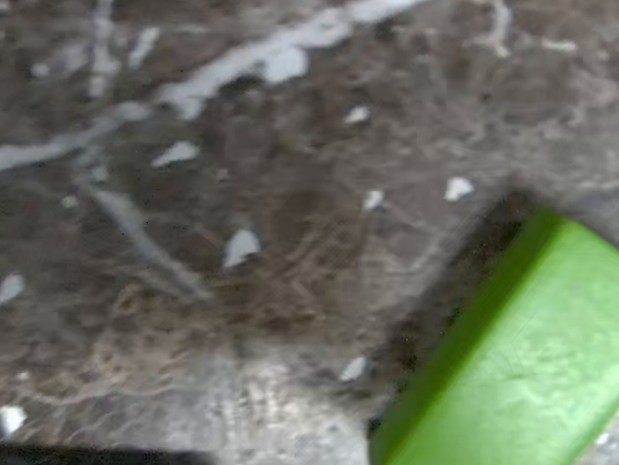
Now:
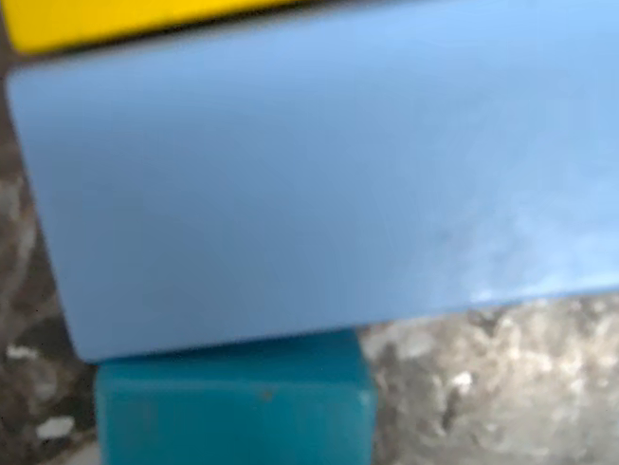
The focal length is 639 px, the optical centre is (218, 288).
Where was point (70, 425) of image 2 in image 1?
out of view
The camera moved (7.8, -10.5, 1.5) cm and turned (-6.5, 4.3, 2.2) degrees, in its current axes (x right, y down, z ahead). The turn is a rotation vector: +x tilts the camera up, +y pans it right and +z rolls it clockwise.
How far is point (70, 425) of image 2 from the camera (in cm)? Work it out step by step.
Match in image 1: out of view, so can't triangulate
Estimated depth ≈ 8.7 cm
